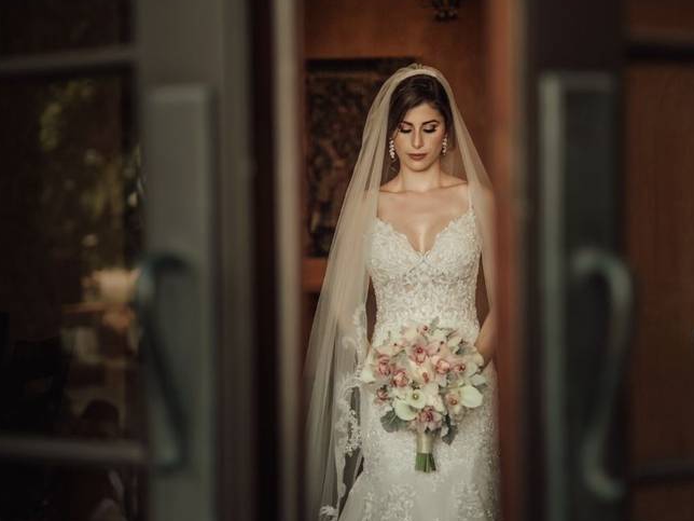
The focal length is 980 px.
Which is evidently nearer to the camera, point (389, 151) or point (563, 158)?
point (563, 158)

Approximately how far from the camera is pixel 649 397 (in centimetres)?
433

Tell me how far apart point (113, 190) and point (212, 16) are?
424 mm

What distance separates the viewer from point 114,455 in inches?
48.3

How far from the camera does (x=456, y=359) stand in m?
3.13

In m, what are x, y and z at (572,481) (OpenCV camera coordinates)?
(0.26, 0.26, 1.14)

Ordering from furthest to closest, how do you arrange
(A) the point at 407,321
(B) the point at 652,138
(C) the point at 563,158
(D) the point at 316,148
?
(D) the point at 316,148
(B) the point at 652,138
(A) the point at 407,321
(C) the point at 563,158

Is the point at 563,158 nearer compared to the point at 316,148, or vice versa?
the point at 563,158

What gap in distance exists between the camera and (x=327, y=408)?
11.4 feet

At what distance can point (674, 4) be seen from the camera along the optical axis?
169 inches

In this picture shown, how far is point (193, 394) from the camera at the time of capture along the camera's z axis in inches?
47.6

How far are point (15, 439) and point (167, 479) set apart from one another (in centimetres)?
21

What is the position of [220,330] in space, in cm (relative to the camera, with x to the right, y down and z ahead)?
(-15, 8, 120)

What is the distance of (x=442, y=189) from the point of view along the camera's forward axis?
137 inches

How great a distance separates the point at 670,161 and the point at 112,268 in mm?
3403

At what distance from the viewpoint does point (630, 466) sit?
1.16 m

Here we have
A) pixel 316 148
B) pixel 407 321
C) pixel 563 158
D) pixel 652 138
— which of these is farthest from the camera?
pixel 316 148

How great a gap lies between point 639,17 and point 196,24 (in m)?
3.41

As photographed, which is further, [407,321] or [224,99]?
[407,321]

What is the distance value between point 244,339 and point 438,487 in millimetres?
2055

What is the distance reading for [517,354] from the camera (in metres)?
1.16

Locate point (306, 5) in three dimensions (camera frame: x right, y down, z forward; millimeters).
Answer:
(-220, -1384, 5318)

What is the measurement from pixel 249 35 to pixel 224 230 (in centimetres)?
24
